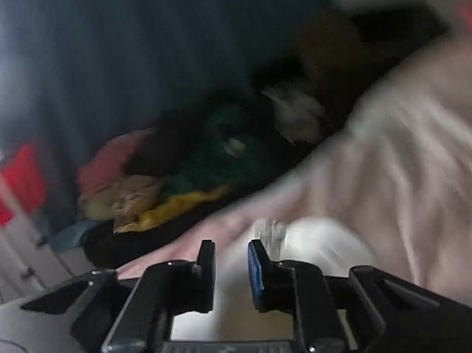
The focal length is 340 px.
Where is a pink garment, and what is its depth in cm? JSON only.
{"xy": [105, 168], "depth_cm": 127.1}
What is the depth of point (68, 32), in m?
1.249
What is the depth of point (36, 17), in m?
1.184
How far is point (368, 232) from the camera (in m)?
0.385
